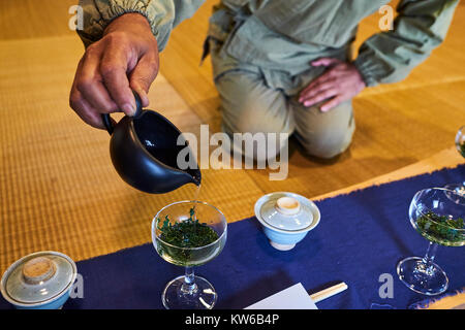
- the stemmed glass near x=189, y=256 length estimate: 12.9 centimetres.
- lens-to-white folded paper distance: 68.6 centimetres.
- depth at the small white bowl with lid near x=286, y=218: 77.2 centimetres.
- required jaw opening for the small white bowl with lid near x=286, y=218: 8.1 centimetres.
